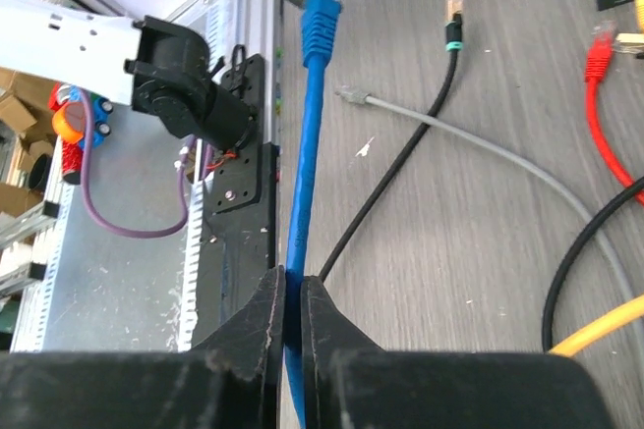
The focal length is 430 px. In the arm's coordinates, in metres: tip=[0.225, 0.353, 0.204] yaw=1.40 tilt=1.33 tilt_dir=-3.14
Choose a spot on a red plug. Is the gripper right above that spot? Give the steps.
Red plug: pixel (600, 52)
Going straight down, the gripper lands at: (455, 343)
Error right in the picture ≈ 0.125 m
Error up in the picture ≈ 0.179 m
Picture right, in the arm's axes = (cos(yaw), sin(yaw)) = (cos(1.40), sin(1.40)) = (0.170, 0.985)
Picture up, in the arm's axes = (-sin(yaw), cos(yaw)) = (-0.985, 0.170)
Move = error right × picture right + error up × picture up = 0.125 × (0.170, 0.985) + 0.179 × (-0.985, 0.170) = (-0.155, 0.154) m
Target = tip + move = (0.225, 0.353) + (-0.155, 0.154) = (0.070, 0.507) m
Distance to move = √((-0.155)² + 0.154²) = 0.218 m
Lined up (within 0.02 m)? 0.218 ≥ 0.02, so no
